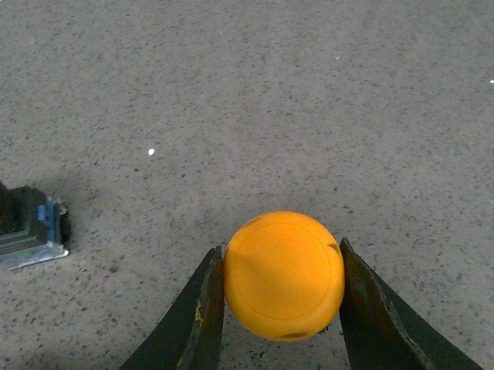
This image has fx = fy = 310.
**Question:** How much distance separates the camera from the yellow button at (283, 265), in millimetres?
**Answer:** Looks like 87 millimetres.

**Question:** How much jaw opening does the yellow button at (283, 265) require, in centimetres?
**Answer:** Probably around 3.3 centimetres.

